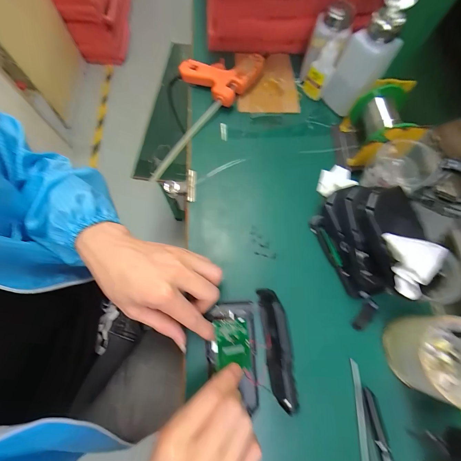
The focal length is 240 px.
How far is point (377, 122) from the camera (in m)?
0.300
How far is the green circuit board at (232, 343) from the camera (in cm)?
26.2
